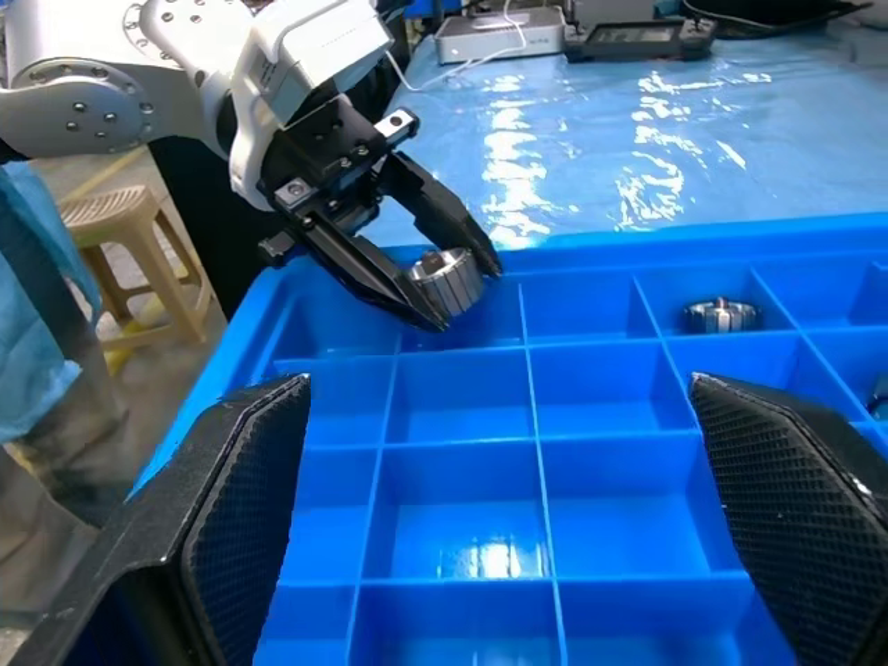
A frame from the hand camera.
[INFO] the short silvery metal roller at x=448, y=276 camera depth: 225 millimetres
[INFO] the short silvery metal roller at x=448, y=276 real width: 30 millimetres
